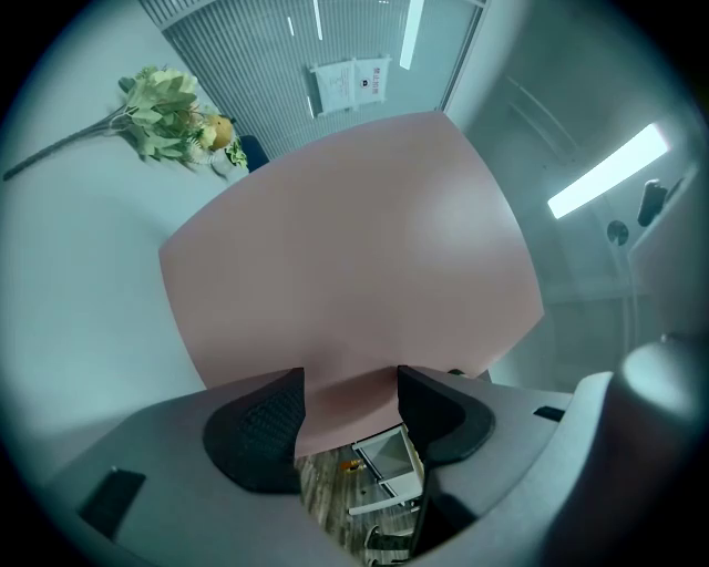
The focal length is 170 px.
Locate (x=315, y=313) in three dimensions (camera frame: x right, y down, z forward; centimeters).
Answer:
(-2.1, 1.5, 9.3)

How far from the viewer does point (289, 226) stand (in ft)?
0.30

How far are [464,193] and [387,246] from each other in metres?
0.07

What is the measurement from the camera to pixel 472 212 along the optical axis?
0.10m

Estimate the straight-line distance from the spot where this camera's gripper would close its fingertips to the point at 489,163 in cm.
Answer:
290.7

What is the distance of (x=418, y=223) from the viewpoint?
0.10 m

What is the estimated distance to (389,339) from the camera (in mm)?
96

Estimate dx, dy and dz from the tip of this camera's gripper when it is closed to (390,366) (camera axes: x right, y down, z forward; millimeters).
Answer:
(15, -5, -14)

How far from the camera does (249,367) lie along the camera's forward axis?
0.09 meters

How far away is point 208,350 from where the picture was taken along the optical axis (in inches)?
3.41

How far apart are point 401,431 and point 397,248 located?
2.60m

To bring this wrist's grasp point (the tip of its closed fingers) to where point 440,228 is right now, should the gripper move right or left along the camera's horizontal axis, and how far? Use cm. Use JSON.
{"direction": "right", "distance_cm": 4.7}

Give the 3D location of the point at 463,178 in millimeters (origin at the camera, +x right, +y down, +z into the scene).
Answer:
(79, -78, 95)

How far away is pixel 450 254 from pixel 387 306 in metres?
0.05

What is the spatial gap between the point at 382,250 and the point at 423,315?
46 mm

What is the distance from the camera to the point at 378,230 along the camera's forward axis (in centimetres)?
9.4

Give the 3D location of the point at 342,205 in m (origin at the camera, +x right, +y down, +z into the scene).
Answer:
(-0.006, -0.048, 0.092)

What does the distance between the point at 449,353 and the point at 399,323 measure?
4.3 cm

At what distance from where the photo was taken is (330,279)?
93 millimetres

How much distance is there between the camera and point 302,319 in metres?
0.09

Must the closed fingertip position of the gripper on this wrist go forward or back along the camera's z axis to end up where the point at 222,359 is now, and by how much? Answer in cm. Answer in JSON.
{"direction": "back", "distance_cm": 2.2}

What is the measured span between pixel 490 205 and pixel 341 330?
139 mm
